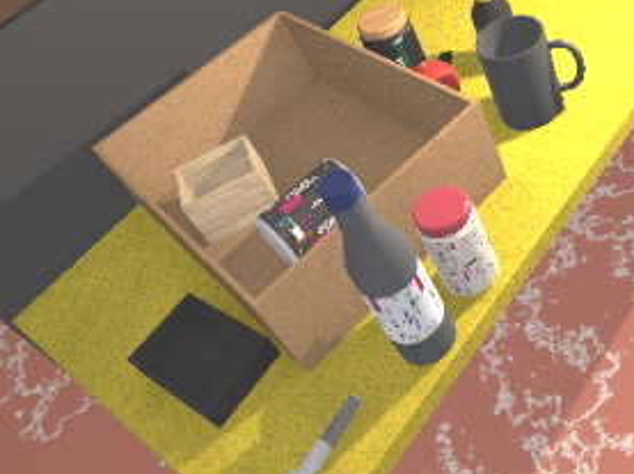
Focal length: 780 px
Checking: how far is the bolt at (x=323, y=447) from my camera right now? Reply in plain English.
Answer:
Around 737 mm.
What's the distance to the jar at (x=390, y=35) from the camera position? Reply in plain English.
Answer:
Its depth is about 970 mm.
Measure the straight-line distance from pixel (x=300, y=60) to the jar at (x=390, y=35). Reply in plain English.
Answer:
Roughly 189 mm.
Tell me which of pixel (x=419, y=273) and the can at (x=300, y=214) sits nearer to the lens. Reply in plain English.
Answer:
Looks like pixel (x=419, y=273).
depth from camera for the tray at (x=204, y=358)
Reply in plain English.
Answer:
Depth: 888 mm.
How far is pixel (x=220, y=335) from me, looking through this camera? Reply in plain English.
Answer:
899 mm from the camera.
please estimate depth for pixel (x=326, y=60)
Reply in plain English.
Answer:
Its depth is about 1054 mm.
